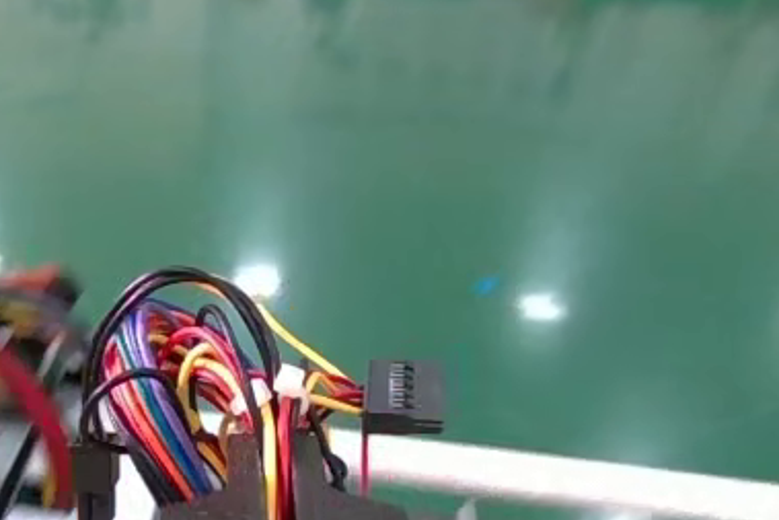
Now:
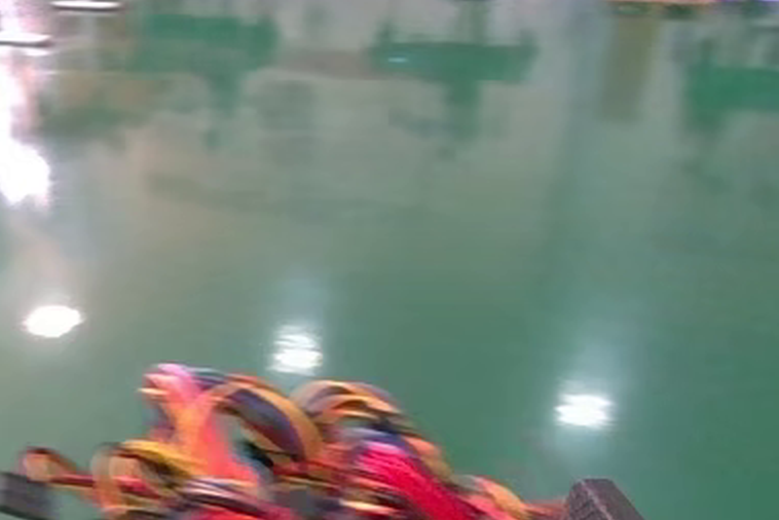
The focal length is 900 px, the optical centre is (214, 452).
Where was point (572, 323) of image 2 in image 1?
[219, 194]
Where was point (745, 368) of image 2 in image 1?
[366, 222]
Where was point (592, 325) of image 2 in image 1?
[238, 195]
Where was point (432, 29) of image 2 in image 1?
out of view
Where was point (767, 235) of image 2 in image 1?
[381, 102]
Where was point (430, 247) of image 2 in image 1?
[84, 131]
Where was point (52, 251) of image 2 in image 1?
out of view
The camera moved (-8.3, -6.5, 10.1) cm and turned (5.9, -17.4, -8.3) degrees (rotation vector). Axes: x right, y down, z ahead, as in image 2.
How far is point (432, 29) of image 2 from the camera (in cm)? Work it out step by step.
Match in image 1: out of view, so can't triangulate
Depth ≈ 499.8 cm
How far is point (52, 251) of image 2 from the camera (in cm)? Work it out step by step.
Match in image 1: out of view, so can't triangulate
Depth ≈ 296.4 cm
